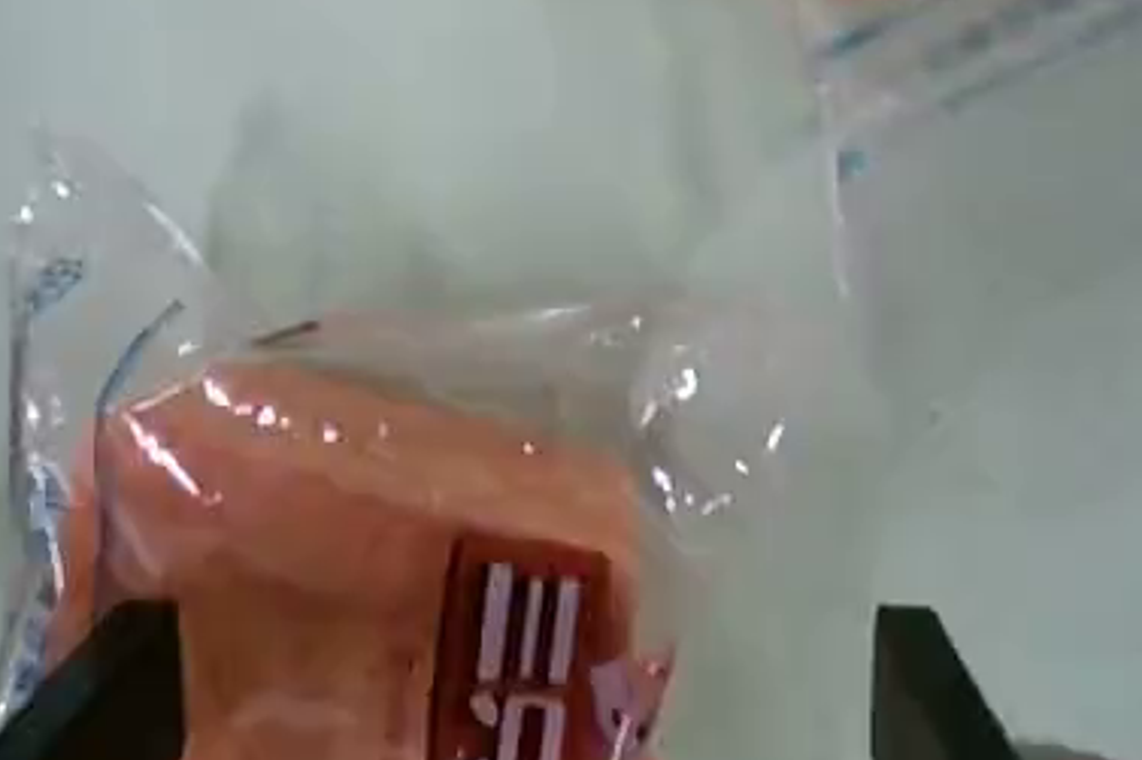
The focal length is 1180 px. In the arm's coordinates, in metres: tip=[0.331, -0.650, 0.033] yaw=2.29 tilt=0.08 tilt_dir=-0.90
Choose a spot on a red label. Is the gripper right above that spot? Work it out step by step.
Red label: pixel (513, 755)
Spot straight below the gripper: (533, 622)
Error right in the image ≈ 0.001 m
Error up in the image ≈ -0.008 m
Image right, in the arm's axes = (cos(yaw), sin(yaw)) = (cos(2.29), sin(2.29)) = (-0.659, 0.752)
Image up, in the arm's axes = (-sin(yaw), cos(yaw)) = (-0.752, -0.659)
Move = error right · image right + error up · image up = 0.001 · (-0.659, 0.752) + (-0.008) · (-0.752, -0.659) = (0.005, 0.006) m
Target = tip + move = (0.331, -0.650) + (0.005, 0.006) = (0.336, -0.644) m
Distance to move = √(0.005² + 0.006²) = 0.008 m
Lined up (within 0.02 m)? 0.008 < 0.02, so yes
